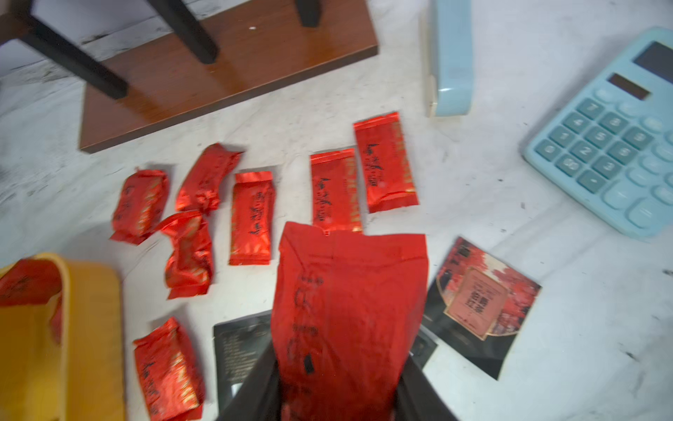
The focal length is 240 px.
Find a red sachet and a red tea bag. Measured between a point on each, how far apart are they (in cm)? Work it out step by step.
Red sachet: pixel (391, 190), depth ≈ 25.6 cm
Red tea bag: pixel (333, 165), depth ≈ 27.7 cm
Gap across the image ≈ 6.9 cm
Depth gap = 27.7 − 25.6 = 2.1 cm
Total distance = √(gap across the image² + depth gap²) = √(6.9² + 2.1²) = 7.2 cm
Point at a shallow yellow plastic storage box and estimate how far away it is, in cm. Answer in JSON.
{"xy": [64, 383], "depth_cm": 22.3}
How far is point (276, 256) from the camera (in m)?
0.28
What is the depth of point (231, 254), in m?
0.28
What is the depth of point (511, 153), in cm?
25.2
